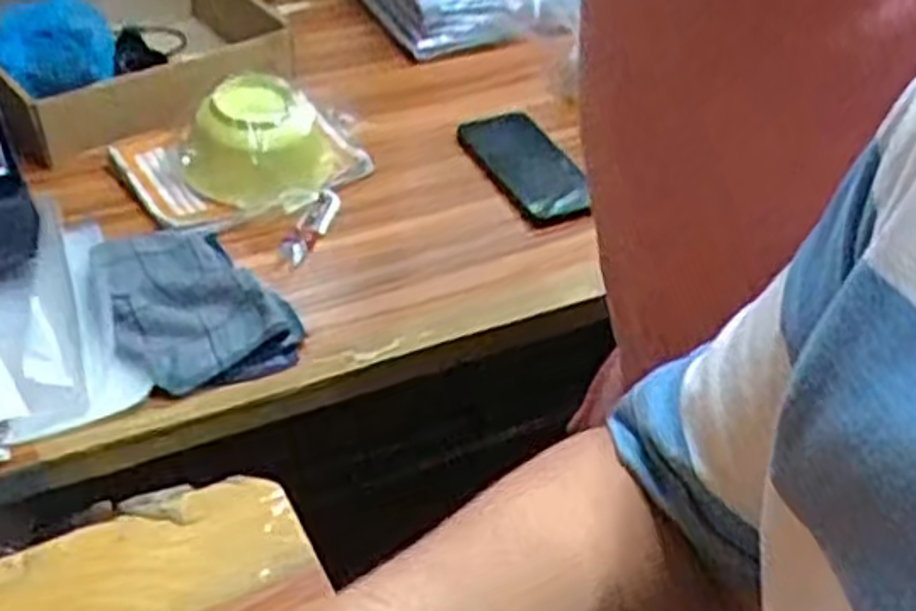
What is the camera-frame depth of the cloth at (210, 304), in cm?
82.6
